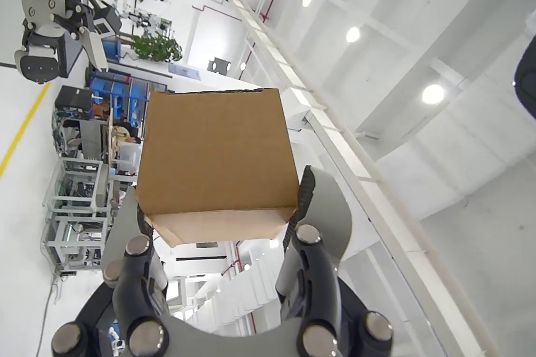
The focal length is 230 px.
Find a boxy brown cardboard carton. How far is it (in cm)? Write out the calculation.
Pixel: (219, 175)
Opposite edges: (139, 170), (294, 165)
Size in pixels = sqrt((294 - 139)^2 + (170 - 165)^2) = 155 px
Real size: about 7.8 cm
Depth = focal length * real size / size in pixels = 230 * 7.8 / 155 = 11.6 cm
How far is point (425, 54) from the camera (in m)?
2.92
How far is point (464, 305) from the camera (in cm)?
254.8
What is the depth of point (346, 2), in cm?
388.0
